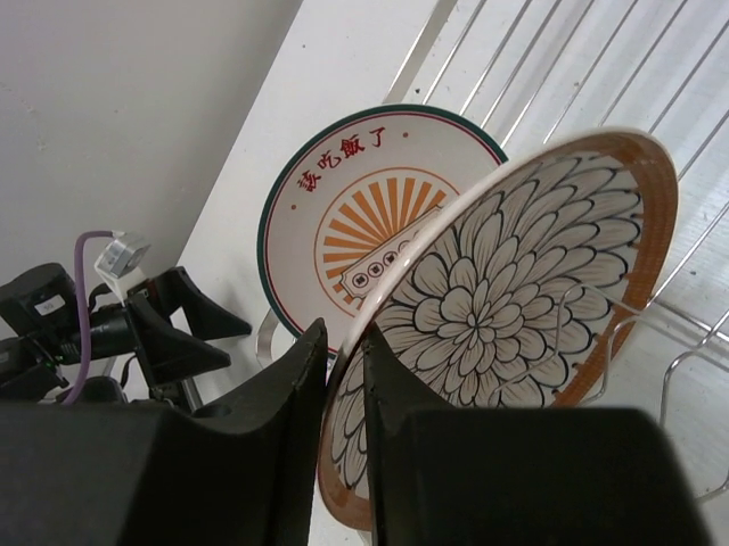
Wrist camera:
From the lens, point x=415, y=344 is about 0.193 meters away.
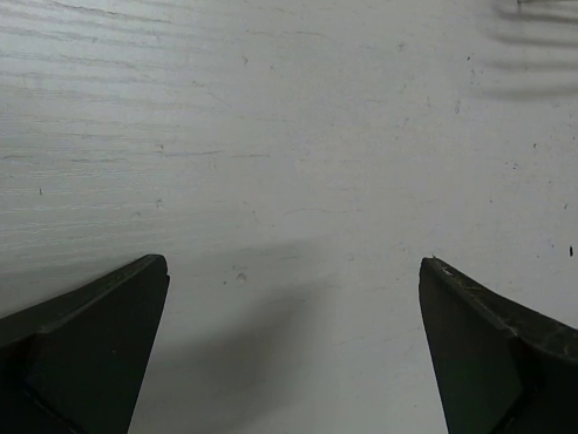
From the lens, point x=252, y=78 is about 0.160 meters away.
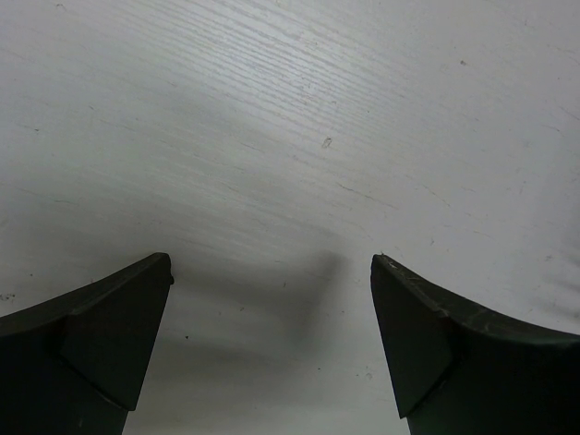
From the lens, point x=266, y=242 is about 0.159 meters away.
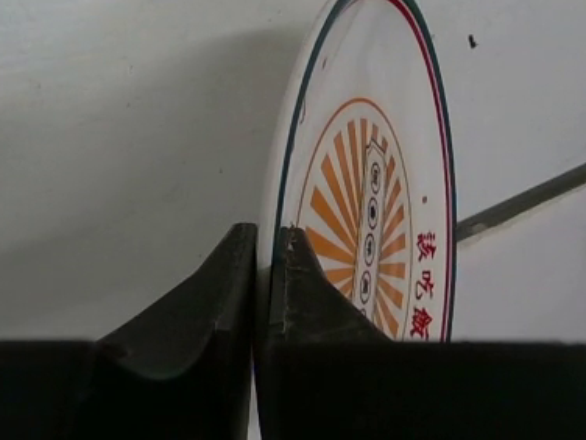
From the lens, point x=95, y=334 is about 0.254 meters away.
